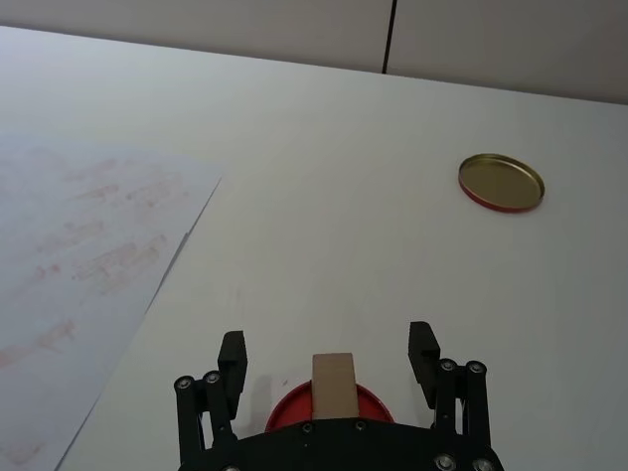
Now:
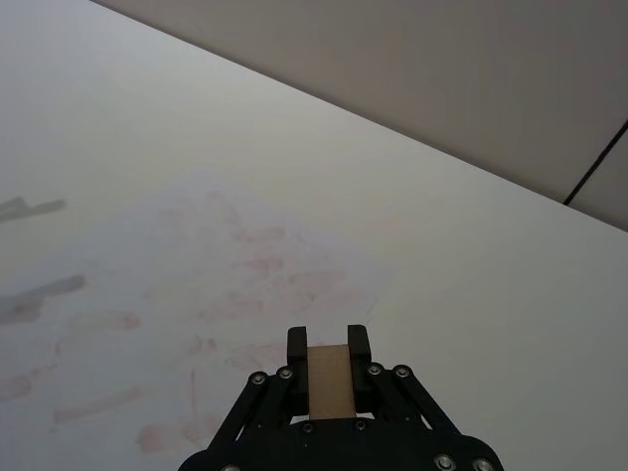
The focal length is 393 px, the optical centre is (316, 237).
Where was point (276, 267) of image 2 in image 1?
[112, 191]
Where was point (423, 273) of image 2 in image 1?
[257, 158]
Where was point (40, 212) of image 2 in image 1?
out of view
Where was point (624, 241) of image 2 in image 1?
[433, 89]
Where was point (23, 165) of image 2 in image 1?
out of view
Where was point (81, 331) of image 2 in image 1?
out of view
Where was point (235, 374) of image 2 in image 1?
[82, 283]
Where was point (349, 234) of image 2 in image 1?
[181, 146]
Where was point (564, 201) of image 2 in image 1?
[381, 69]
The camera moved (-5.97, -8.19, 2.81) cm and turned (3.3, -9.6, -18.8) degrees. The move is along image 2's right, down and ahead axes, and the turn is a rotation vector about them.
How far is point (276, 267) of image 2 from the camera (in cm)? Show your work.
Same point in image 1: (112, 191)
Lens distortion: small
Corrected for the turn = (112, 191) rotated by (-3.3, 9.6, 18.8) degrees = (210, 167)
Parallax in y = 167 - 267 = -100 px
Pixels from centre = 167 - 237 = -70 px
Depth = (focal length * move down - pixels from centre * move ahead) / parallax = (393 * (-8.19) - (-70) * 2.81) / (-100) = (-3218.67 - (-196.7)) / (-100) = -3021.97 / (-100) = 30.2 cm
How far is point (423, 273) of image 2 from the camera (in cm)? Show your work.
Same point in image 1: (257, 158)
Lens distortion: small
Corrected for the turn = (257, 158) rotated by (-3.3, 9.6, 18.8) degrees = (347, 177)
Parallax in y = 177 - 273 = -96 px
Pixels from centre = 177 - 237 = -60 px
Depth = (focal length * move down - pixels from centre * move ahead) / parallax = (393 * (-8.19) - (-60) * 2.81) / (-96) = (-3218.67 - (-168.6)) / (-96) = -3050.07 / (-96) = 31.8 cm
